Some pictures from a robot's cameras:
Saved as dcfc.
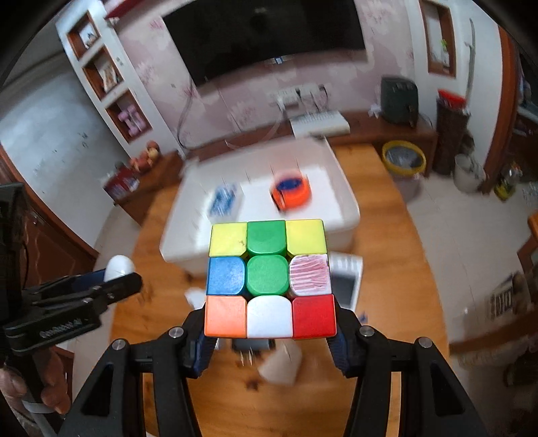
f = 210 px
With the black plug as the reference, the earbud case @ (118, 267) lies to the left in the picture.
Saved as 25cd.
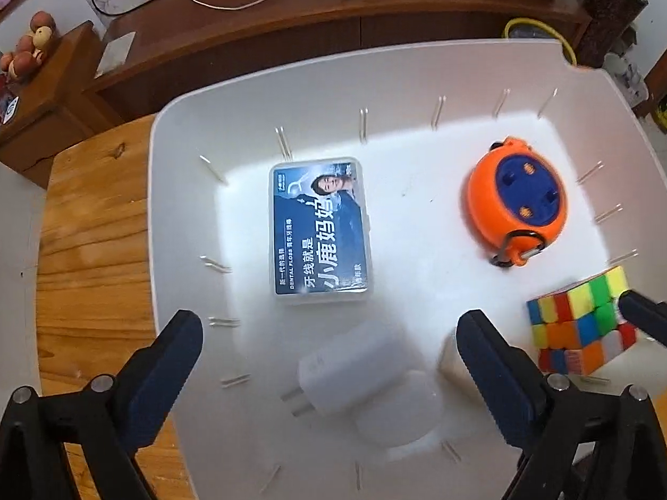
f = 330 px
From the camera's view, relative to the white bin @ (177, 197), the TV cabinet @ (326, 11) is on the right.
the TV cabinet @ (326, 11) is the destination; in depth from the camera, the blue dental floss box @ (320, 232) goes farther
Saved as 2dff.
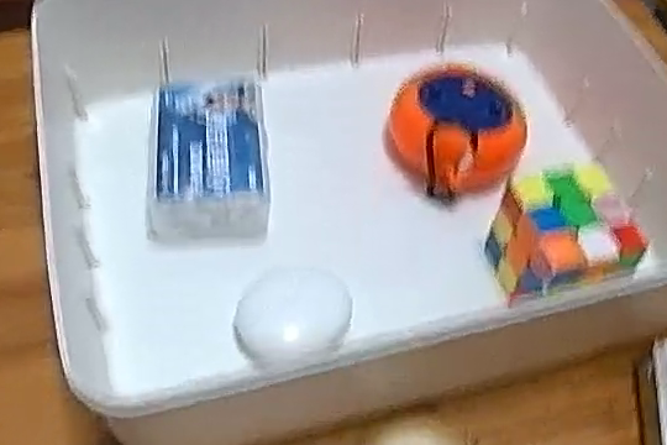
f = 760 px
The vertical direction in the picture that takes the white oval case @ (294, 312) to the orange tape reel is up.
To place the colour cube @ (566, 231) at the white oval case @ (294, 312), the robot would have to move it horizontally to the left in the image.
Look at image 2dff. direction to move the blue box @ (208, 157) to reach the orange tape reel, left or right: right
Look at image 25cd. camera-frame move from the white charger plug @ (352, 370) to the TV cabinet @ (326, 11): 1 cm to the left, 61 cm up and 55 cm forward
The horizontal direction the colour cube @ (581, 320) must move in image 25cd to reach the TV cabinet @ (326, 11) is left.
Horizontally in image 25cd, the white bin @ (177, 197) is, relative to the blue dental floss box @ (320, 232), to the left.
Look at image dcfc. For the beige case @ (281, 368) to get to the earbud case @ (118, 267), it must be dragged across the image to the left.
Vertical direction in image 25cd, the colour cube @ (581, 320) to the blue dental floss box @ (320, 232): up.
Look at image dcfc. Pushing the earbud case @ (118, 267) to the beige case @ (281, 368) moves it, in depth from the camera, farther
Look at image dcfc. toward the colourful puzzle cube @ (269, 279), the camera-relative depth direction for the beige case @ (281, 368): closer
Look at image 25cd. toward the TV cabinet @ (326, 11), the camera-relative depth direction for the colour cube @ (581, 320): farther
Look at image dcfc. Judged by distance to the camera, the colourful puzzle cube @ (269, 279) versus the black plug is closer.
